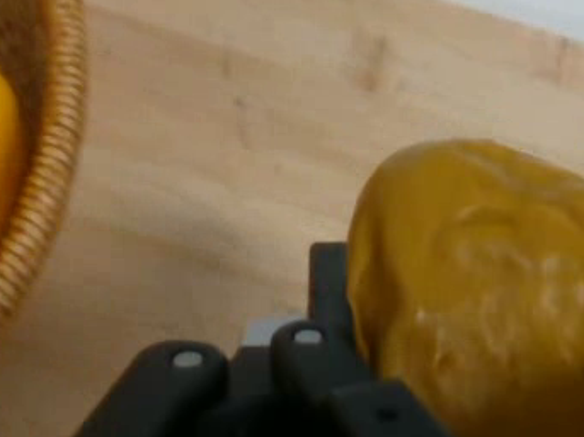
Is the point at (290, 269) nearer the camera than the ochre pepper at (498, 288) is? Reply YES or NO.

NO

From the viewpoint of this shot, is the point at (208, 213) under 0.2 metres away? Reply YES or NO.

NO

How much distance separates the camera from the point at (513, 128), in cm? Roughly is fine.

36 centimetres or so.

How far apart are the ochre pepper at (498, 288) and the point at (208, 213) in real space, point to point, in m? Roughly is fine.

Roughly 0.19 metres.

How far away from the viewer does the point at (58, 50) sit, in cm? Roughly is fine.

It's about 27 centimetres away.

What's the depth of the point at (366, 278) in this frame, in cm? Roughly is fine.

That's 16 centimetres.

